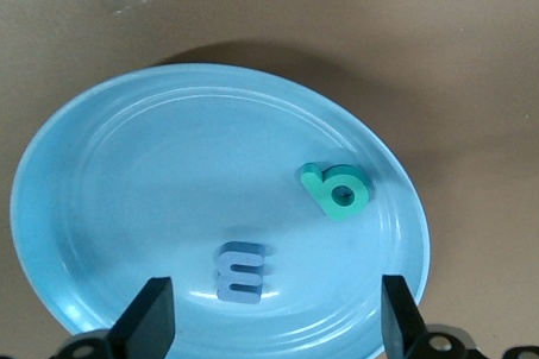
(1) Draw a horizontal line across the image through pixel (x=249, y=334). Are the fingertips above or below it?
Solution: above
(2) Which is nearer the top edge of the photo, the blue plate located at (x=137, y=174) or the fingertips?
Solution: the blue plate located at (x=137, y=174)
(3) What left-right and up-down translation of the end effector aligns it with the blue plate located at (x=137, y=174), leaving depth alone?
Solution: left: 2.8 inches, then up: 1.2 inches
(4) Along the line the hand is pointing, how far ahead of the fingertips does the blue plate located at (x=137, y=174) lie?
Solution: around 2.4 inches
